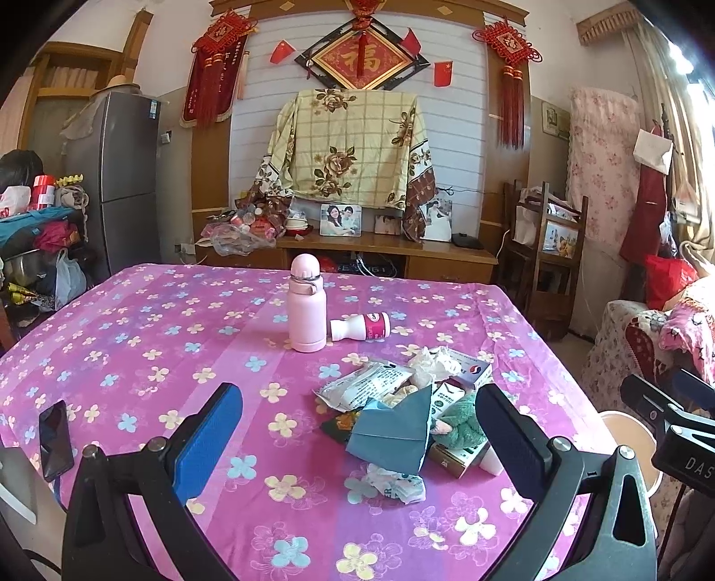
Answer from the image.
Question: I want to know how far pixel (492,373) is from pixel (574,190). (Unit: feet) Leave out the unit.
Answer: 5.4

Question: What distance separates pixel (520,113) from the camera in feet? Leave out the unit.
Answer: 4.2

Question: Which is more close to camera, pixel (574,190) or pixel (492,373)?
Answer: pixel (492,373)

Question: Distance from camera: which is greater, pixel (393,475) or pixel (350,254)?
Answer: pixel (350,254)

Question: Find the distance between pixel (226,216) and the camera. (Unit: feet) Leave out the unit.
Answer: 4.9

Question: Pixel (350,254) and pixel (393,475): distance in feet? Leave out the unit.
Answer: 4.8

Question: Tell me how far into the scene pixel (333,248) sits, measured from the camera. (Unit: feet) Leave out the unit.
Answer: 4.9

